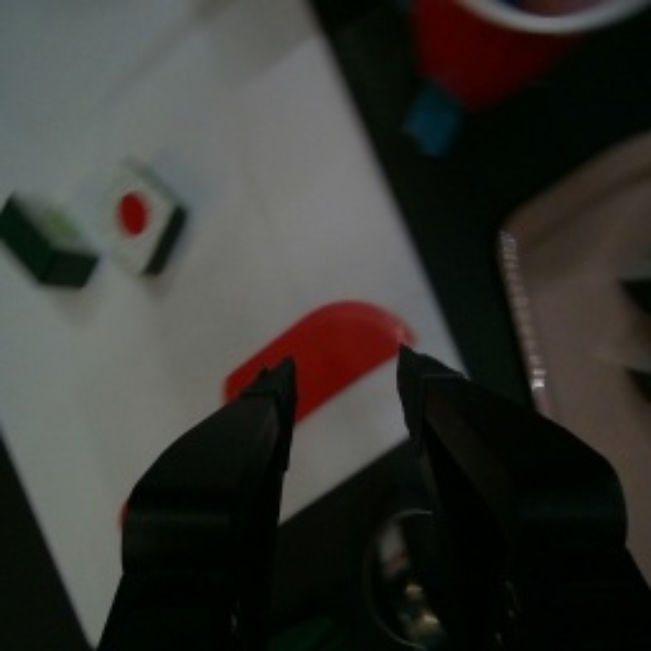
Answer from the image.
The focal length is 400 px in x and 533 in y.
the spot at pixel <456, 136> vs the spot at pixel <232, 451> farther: spot at pixel <456, 136>
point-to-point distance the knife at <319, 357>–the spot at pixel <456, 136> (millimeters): 122
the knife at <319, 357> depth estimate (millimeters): 232
